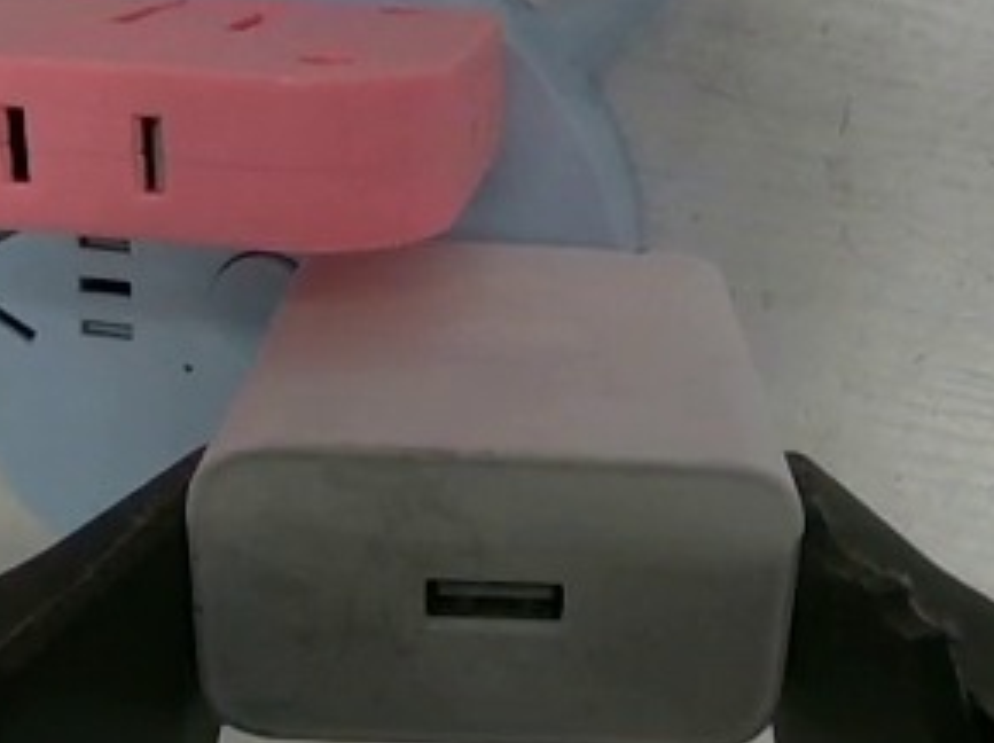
Operator: Turn this photo 90° to the right: does the round blue socket hub end up below or above the white charger plug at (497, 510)?
Robot: above
Operator: Suppose the white charger plug got nudged directly toward the pink adapter. Would it move to the right or left in the image?
Robot: left
Operator: Would a stick that only spans the distance from the camera to the round blue socket hub be long enough to touch the white charger plug from the camera?
Robot: yes
Operator: Suppose another picture is butted against this photo's right edge. Is the pink adapter nearer that shared border than the opposite edge?
Robot: no
Operator: When handing tools across in bottom-to-top image order, which of the round blue socket hub or the pink adapter passes over last?
Robot: the pink adapter
Operator: Scanning sideways across the image, starting from which edge, left or right, would the round blue socket hub turn up sooner?
Robot: left
